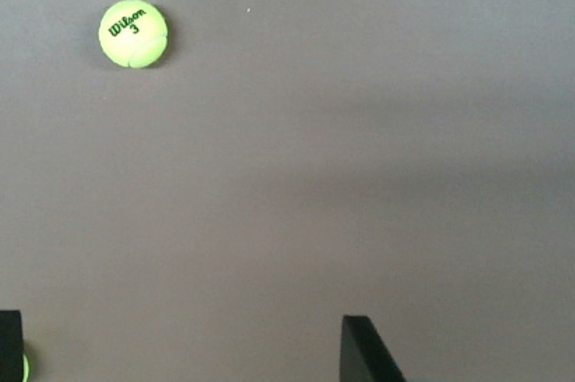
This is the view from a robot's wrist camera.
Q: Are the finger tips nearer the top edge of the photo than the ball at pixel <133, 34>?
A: No.
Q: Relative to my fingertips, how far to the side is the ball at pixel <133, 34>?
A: For the ball at pixel <133, 34>: 71 millimetres left.
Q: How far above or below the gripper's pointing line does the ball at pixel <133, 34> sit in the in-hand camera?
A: Looks like 134 millimetres up.
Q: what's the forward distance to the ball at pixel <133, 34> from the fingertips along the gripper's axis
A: About 374 millimetres, forward only.
